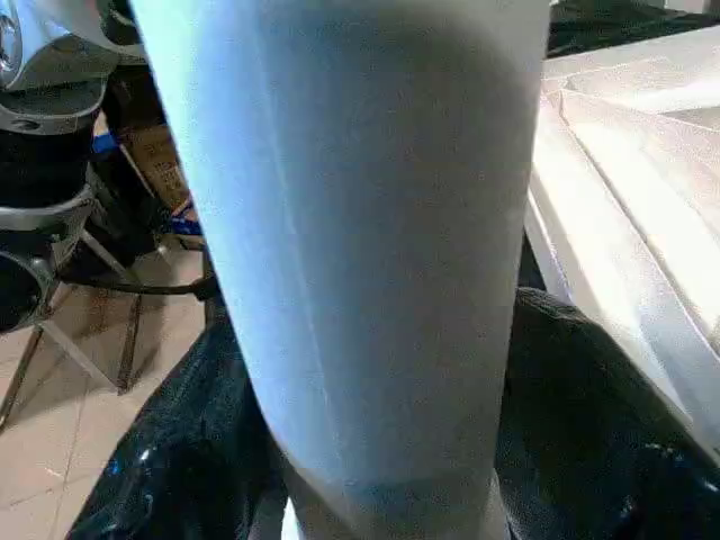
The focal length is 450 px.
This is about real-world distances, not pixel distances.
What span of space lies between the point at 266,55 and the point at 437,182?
2.1cm

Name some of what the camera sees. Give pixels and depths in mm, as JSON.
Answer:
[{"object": "leg", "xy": [361, 235], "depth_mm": 50}]

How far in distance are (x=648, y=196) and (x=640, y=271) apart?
0.110 m

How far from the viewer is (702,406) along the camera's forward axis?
21.9 centimetres

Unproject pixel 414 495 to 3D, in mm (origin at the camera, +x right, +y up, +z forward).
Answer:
(9, -37, 72)

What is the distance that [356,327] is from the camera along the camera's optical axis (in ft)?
0.184

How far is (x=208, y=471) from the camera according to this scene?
0.192 ft

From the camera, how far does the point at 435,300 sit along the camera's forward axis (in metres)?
0.055

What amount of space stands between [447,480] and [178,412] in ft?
0.144

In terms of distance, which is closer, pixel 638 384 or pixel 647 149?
pixel 638 384

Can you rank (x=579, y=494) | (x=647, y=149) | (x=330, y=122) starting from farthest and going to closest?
1. (x=647, y=149)
2. (x=579, y=494)
3. (x=330, y=122)

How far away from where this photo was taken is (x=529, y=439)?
75 mm

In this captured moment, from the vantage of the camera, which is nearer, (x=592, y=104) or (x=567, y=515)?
(x=567, y=515)

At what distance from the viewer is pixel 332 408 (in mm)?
63

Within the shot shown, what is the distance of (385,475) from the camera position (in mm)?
69

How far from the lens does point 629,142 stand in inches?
16.44

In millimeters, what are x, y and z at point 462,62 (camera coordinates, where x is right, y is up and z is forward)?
(10, 20, 42)
